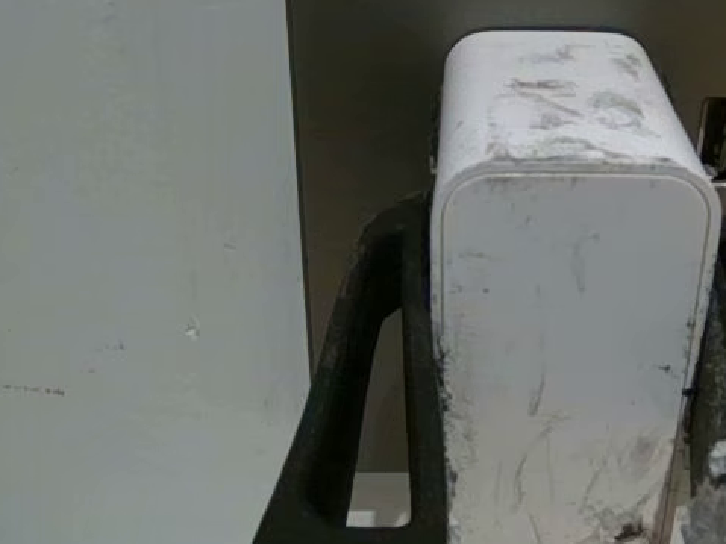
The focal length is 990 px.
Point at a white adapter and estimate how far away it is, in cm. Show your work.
Position in the image: (578, 208)
Edges: (432, 306), (705, 306)
Size in the image = 705 - 432 = 273 px
Real size ≈ 2.9 cm
Depth = focal length · real size / size in the image = 990 · 2.9 / 273 = 10.5 cm
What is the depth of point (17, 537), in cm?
18.3
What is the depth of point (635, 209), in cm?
10.0
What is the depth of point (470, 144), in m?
0.102
